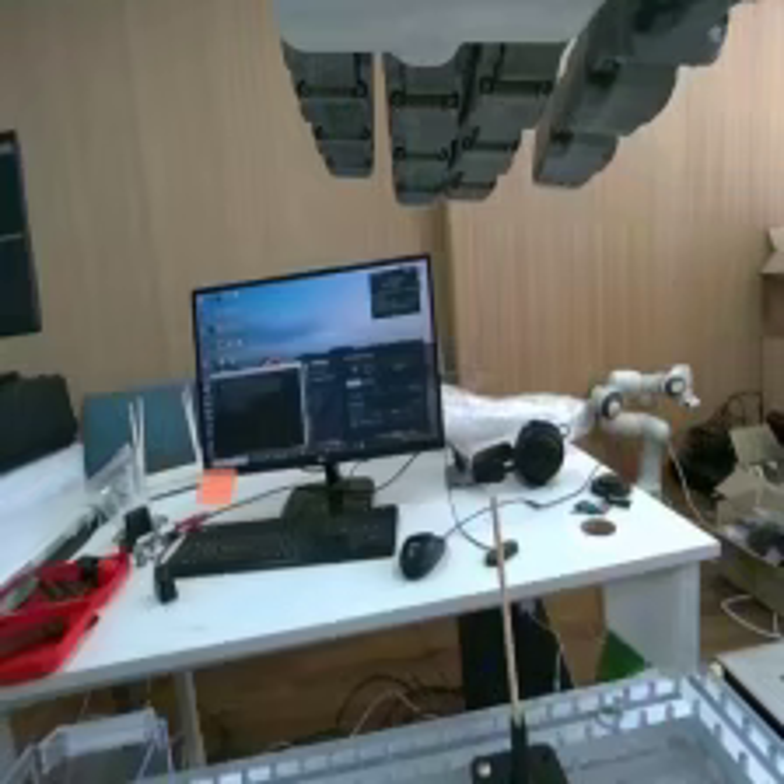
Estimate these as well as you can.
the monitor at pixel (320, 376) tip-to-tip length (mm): 526
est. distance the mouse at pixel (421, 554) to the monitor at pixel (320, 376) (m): 0.40
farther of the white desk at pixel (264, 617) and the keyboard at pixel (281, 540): keyboard
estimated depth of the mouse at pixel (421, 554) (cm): 77
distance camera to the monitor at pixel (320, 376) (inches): 41
